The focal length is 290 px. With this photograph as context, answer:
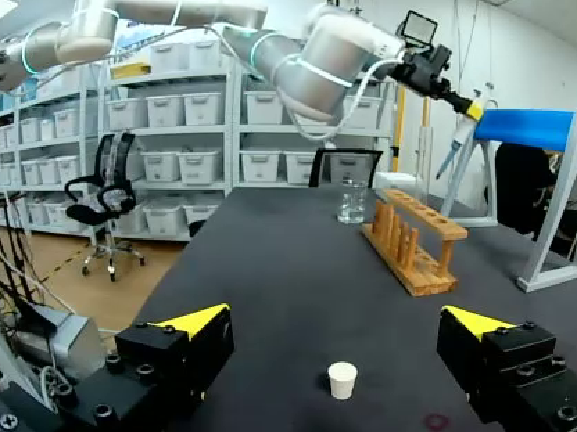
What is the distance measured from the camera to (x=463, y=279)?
13.96 inches

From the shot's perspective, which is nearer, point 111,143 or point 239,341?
point 239,341

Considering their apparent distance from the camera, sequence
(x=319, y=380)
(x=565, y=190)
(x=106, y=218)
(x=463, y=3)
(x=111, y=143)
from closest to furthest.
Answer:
(x=319, y=380)
(x=565, y=190)
(x=106, y=218)
(x=111, y=143)
(x=463, y=3)

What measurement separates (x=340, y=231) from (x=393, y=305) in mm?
255

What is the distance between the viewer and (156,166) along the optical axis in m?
2.065

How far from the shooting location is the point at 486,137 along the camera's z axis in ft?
1.524

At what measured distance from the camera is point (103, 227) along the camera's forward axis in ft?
7.854

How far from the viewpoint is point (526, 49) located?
210.4cm

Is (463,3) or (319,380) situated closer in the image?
(319,380)

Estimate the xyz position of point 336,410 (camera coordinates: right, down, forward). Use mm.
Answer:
(29, 145, 181)

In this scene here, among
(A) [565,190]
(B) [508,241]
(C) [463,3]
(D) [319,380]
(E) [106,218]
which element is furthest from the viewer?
(C) [463,3]

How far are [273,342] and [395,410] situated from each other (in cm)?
13.0

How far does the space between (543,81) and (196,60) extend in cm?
370.8

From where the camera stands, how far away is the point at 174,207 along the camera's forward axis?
2195mm

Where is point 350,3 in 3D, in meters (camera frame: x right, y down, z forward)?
(0.483, -1.960, 2.134)

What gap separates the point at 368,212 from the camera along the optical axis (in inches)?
27.06

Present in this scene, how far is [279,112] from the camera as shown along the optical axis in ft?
6.491

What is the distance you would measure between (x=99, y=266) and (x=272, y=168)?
155.8 cm

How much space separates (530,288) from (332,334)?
28.9 cm

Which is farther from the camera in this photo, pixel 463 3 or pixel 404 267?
pixel 463 3

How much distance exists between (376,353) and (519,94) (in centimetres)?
350.0

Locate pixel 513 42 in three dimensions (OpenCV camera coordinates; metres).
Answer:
(2.419, -1.980, 2.100)

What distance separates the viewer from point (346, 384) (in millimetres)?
183
